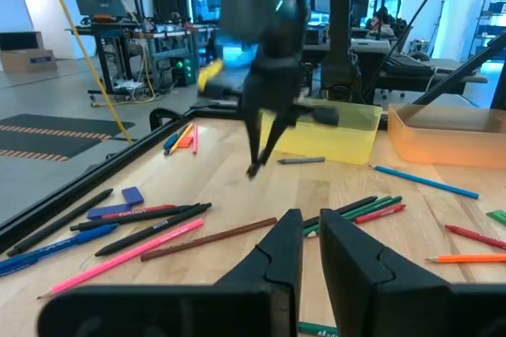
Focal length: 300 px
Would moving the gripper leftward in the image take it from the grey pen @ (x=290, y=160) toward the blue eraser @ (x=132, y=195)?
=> Yes.
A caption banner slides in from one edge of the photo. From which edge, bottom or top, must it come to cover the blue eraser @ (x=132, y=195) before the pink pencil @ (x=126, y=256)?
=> Top.
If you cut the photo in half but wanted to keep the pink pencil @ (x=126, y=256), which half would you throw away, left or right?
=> Right.
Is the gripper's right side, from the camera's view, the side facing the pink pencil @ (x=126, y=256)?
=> No.
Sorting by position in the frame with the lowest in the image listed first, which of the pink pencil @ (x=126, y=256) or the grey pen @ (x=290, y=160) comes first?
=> The pink pencil.
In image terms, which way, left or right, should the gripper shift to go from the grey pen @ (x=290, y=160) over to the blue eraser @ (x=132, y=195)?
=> Left.
